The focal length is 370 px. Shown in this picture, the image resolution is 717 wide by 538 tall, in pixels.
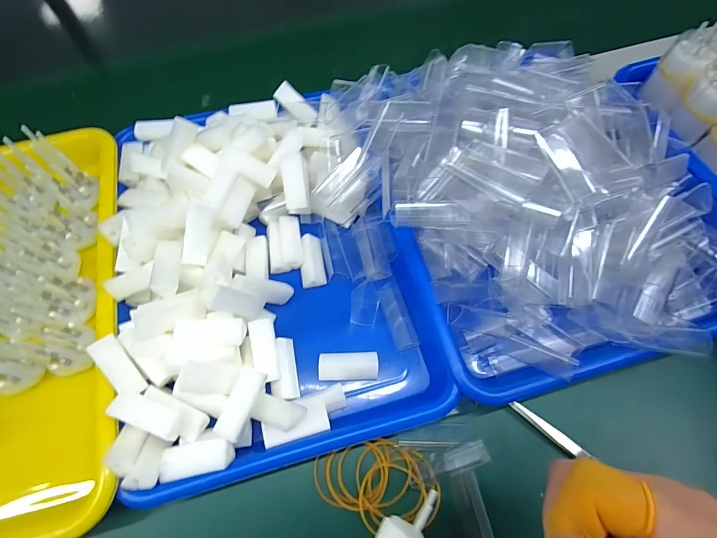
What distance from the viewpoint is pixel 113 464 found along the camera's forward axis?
232 mm

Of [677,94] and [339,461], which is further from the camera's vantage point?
[677,94]

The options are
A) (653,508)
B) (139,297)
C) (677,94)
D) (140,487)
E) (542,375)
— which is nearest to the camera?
(653,508)

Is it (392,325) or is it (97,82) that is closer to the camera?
(392,325)

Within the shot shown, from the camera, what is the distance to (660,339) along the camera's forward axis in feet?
0.940

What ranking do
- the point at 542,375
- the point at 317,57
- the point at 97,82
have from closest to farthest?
the point at 542,375 → the point at 97,82 → the point at 317,57

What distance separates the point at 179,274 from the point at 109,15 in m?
1.278

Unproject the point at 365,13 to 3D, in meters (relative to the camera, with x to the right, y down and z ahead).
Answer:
(0.025, -0.987, 1.450)

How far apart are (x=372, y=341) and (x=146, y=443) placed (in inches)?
6.87

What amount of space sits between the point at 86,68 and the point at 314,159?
4.133 feet

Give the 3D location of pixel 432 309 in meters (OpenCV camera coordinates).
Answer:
(0.057, 0.031, 0.292)

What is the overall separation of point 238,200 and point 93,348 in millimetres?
148

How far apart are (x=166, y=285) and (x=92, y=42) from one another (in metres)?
1.283

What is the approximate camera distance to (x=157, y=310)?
263 millimetres

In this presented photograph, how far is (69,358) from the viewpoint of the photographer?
0.937ft

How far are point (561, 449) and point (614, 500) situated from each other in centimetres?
14.8

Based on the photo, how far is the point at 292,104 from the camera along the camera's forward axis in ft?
1.231

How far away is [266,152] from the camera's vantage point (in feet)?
1.090

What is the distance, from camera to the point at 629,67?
14.42 inches

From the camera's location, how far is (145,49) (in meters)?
1.217

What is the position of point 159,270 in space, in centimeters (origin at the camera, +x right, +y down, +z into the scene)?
(-14.3, 0.1, 26.9)

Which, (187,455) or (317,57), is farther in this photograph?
(317,57)

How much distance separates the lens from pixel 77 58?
1.141 metres
